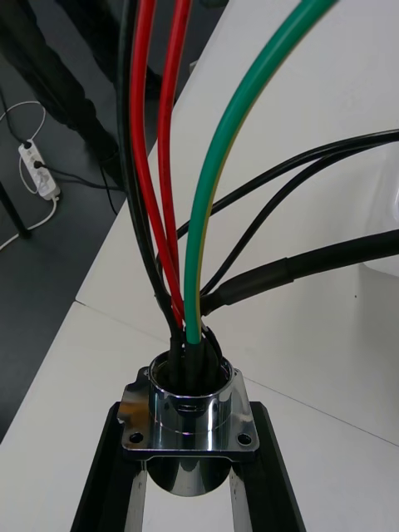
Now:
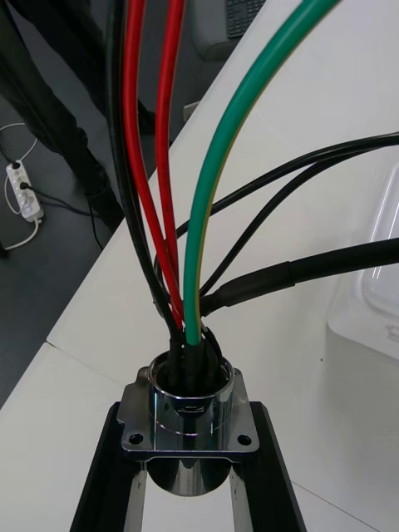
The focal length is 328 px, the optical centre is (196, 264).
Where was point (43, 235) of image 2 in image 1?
[62, 212]
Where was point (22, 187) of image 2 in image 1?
[36, 166]
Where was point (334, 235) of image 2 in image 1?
[363, 168]
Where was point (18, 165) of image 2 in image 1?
[30, 144]
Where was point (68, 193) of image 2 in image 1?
[82, 167]
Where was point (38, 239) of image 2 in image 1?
[58, 217]
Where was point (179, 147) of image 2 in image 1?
[190, 94]
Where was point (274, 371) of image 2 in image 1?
[306, 311]
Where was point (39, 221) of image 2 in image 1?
[57, 199]
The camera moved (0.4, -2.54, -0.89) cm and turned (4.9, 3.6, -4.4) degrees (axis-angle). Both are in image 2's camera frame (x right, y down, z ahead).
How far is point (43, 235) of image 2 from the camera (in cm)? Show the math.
Match in image 1: (62, 212)
Lens distortion: small
Without the rotation = (62, 212) rotated by (-4.9, -3.6, 4.4) degrees = (42, 228)
Disparity in y = 228 - 235 = -7 px, too small to triangulate
Depth ~ 122.8 cm
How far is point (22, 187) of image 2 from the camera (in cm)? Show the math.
Match in image 1: (36, 166)
Lens distortion: small
Without the rotation = (36, 166) rotated by (-4.9, -3.6, 4.4) degrees = (21, 180)
Disparity in y = 180 - 187 = -7 px, too small to triangulate
Depth ~ 125.5 cm
